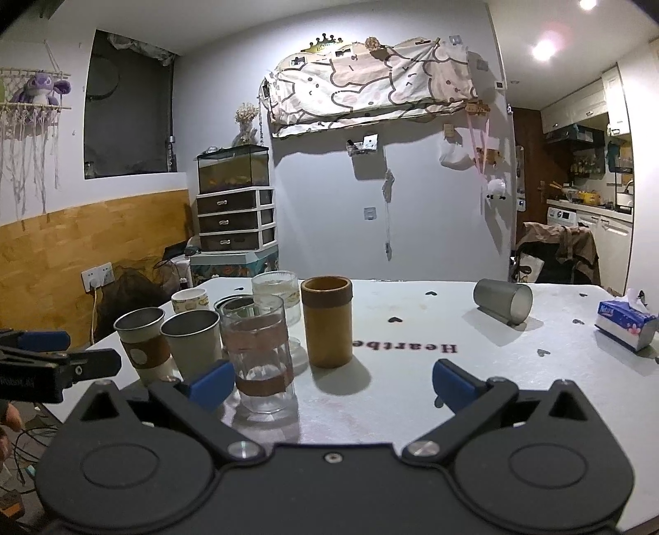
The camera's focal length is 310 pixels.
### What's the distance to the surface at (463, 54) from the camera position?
~958 millimetres

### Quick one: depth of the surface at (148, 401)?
~75 millimetres

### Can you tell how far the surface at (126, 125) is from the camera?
~1114 millimetres

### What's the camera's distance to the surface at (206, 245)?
~1360 millimetres

